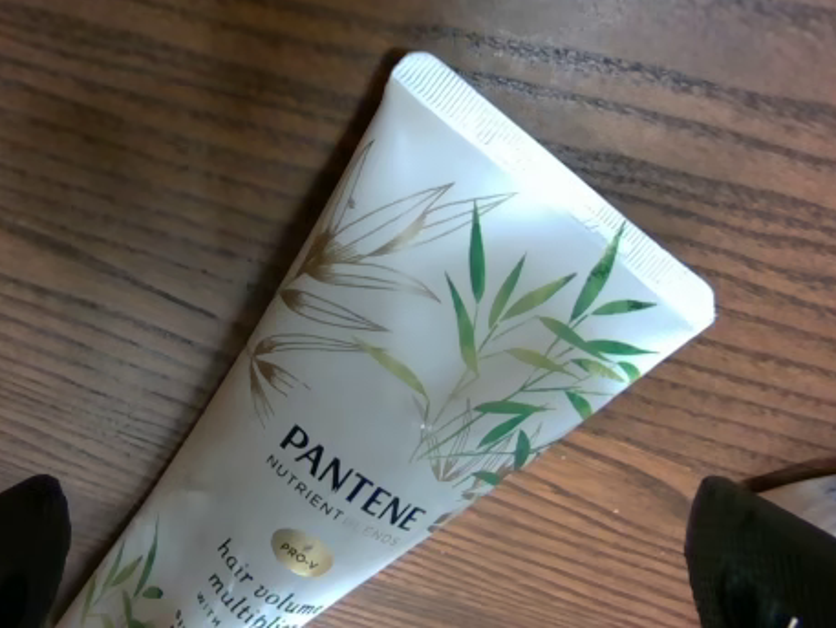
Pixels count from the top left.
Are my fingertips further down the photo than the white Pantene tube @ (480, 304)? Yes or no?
Yes

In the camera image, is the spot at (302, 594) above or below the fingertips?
Below

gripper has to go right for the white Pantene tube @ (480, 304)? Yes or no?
Yes

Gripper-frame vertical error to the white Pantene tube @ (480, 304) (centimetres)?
Up: 2.4 centimetres

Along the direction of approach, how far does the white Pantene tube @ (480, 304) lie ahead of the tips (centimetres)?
Approximately 2.7 centimetres

